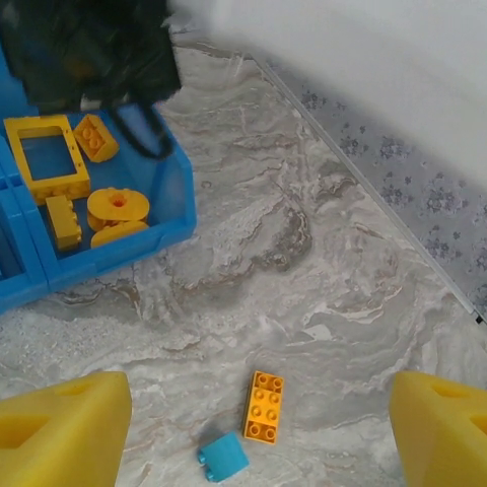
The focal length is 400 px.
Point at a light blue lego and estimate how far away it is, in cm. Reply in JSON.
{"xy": [223, 457], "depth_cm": 34.7}
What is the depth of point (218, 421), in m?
0.385
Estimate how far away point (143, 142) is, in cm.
42.3
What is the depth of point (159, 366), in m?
0.391
